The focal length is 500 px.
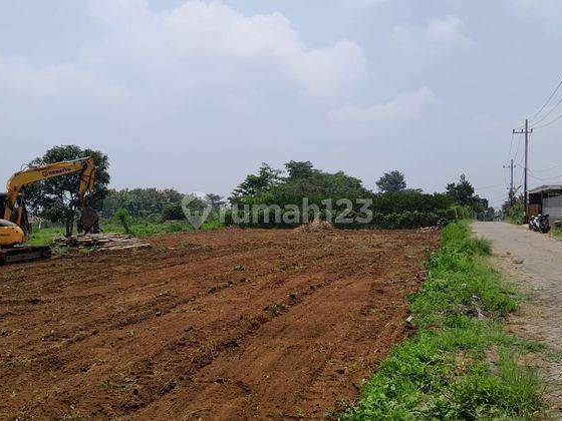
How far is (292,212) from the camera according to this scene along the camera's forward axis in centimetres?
3973

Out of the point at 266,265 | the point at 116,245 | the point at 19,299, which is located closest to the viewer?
the point at 19,299

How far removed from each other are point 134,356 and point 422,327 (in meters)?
3.53

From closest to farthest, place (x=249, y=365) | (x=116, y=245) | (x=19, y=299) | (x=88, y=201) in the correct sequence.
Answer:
(x=249, y=365) → (x=19, y=299) → (x=116, y=245) → (x=88, y=201)

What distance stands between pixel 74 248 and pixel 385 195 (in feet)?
90.0

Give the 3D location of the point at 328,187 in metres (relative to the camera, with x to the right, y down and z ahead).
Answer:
(5.57, -2.64, 59.05)

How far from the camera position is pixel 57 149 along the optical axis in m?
26.8

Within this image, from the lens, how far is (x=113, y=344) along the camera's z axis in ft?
19.5

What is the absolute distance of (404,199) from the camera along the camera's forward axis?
38389 millimetres

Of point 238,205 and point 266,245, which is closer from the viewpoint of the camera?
point 266,245

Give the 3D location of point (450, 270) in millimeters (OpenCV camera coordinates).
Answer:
(3635, 1285, 10873)

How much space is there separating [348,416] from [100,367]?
2.69 m

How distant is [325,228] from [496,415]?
99.3 ft

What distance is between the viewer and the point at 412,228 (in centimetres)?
3698

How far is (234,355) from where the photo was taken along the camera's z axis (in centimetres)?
555

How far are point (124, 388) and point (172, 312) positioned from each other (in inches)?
119

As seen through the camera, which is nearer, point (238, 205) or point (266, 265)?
point (266, 265)

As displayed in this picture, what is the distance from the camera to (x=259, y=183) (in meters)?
55.1

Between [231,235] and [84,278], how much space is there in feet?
56.4

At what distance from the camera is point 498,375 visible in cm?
465

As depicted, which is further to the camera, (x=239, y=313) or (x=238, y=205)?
(x=238, y=205)

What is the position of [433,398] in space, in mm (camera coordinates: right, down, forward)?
(1254, 1552, 4170)

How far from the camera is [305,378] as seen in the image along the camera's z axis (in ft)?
15.9
